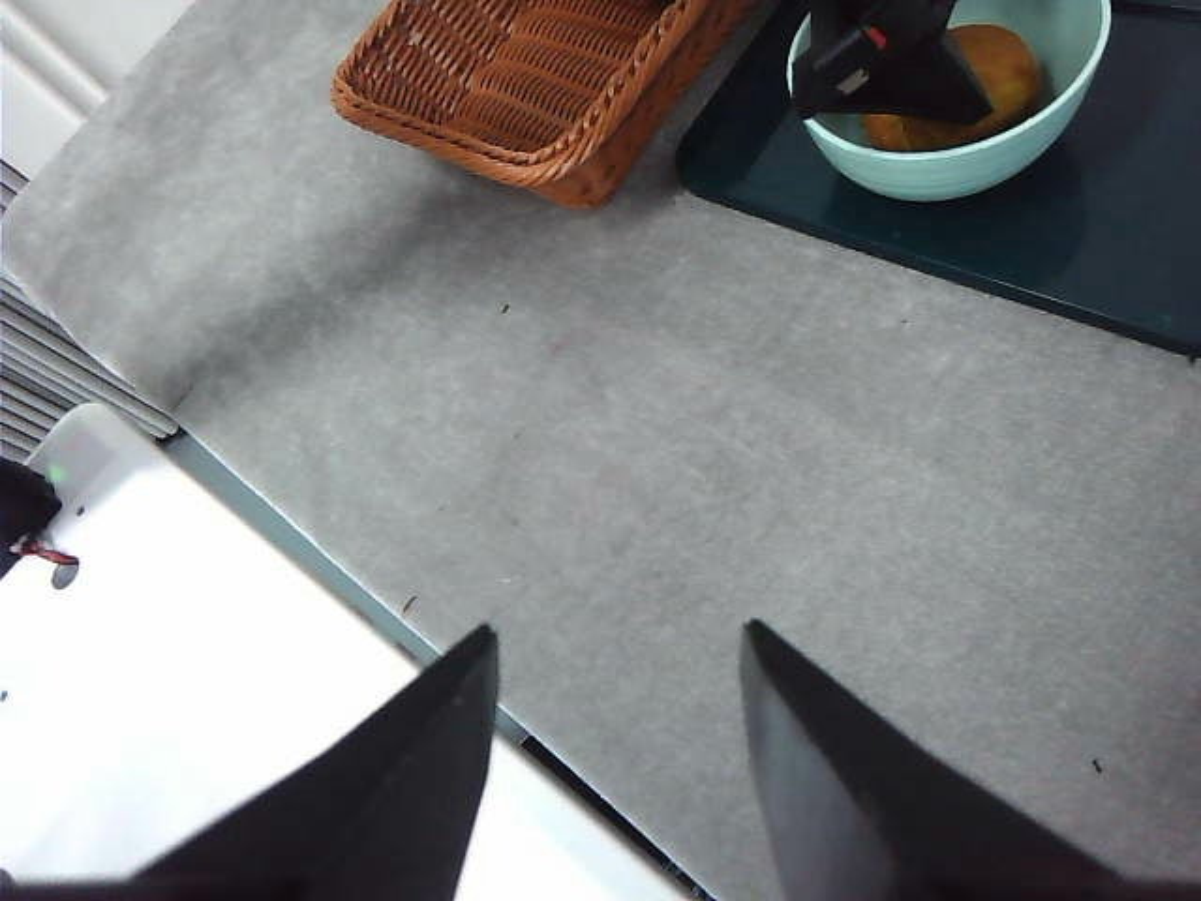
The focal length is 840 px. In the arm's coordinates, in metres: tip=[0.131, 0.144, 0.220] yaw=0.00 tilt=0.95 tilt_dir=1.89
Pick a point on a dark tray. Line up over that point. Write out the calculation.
Dark tray: at (1091, 239)
Going straight down, the gripper lands at: (853, 808)
Error right in the image ~ 0.120 m
Error up in the image ~ 0.203 m
Image right, in the arm's axes = (cos(yaw), sin(yaw)) = (cos(0.00), sin(0.00)) = (1.000, 0.000)
Image up, in the arm's axes = (-sin(yaw), cos(yaw)) = (0.000, 1.000)
Move = error right * image right + error up * image up = 0.120 * (1.000, 0.000) + 0.203 * (0.000, 1.000) = (0.120, 0.203) m
Target = tip + move = (0.131, 0.144) + (0.120, 0.203) = (0.251, 0.347) m
Length of the move = sqrt(0.120**2 + 0.203**2) = 0.236 m
Already lined up (within 0.02 m)? 0.236 >= 0.02, so no
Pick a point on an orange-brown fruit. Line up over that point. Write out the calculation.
Orange-brown fruit: at (999, 55)
Going straight down, the gripper lands at: (853, 808)
Error right in the image ~ 0.100 m
Error up in the image ~ 0.265 m
Image right, in the arm's axes = (cos(yaw), sin(yaw)) = (cos(0.00), sin(0.00)) = (1.000, 0.000)
Image up, in the arm's axes = (-sin(yaw), cos(yaw)) = (0.000, 1.000)
Move = error right * image right + error up * image up = 0.100 * (1.000, 0.000) + 0.265 * (0.000, 1.000) = (0.100, 0.265) m
Target = tip + move = (0.131, 0.144) + (0.100, 0.265) = (0.231, 0.409) m
Length of the move = sqrt(0.100**2 + 0.265**2) = 0.283 m
Already lined up (within 0.02 m)? 0.283 >= 0.02, so no
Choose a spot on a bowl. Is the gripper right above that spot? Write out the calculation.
Bowl: at (1064, 32)
Going straight down, the gripper lands at: (853, 808)
Error right in the image ~ 0.126 m
Error up in the image ~ 0.274 m
Image right, in the arm's axes = (cos(yaw), sin(yaw)) = (cos(0.00), sin(0.00)) = (1.000, 0.000)
Image up, in the arm's axes = (-sin(yaw), cos(yaw)) = (0.000, 1.000)
Move = error right * image right + error up * image up = 0.126 * (1.000, 0.000) + 0.274 * (0.000, 1.000) = (0.126, 0.274) m
Target = tip + move = (0.131, 0.144) + (0.126, 0.274) = (0.257, 0.418) m
Length of the move = sqrt(0.126**2 + 0.274**2) = 0.302 m
Lined up (within 0.02 m)? 0.302 >= 0.02, so no
